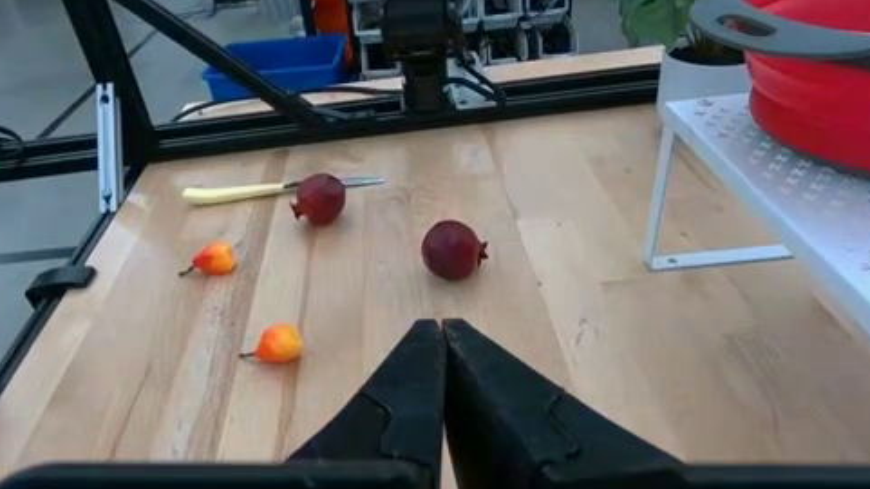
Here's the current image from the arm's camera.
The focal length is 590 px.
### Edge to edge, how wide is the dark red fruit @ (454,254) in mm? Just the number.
48

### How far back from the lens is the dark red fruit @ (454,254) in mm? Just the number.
463

